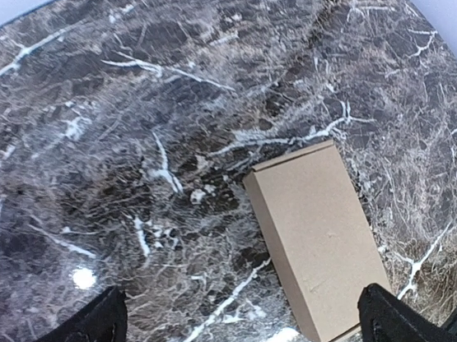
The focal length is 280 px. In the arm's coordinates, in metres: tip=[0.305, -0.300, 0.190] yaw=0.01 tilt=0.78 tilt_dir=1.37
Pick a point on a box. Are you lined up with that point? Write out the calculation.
Box: at (308, 210)
Going straight down, the gripper lands at: (208, 273)
Gap right in the picture: about 0.084 m
Gap up in the picture: about 0.055 m
Picture right, in the arm's axes = (cos(yaw), sin(yaw)) = (cos(0.01), sin(0.01)) = (1.000, 0.010)
Picture up, in the arm's axes = (-sin(yaw), cos(yaw)) = (-0.010, 1.000)
Move = gap right * picture right + gap up * picture up = 0.084 * (1.000, 0.010) + 0.055 * (-0.010, 1.000) = (0.083, 0.056) m
Target = tip + move = (0.305, -0.300) + (0.083, 0.056) = (0.388, -0.244) m
Distance to move = sqrt(0.083^2 + 0.056^2) = 0.100 m
Lined up (within 0.02 m)? 0.100 >= 0.02, so no
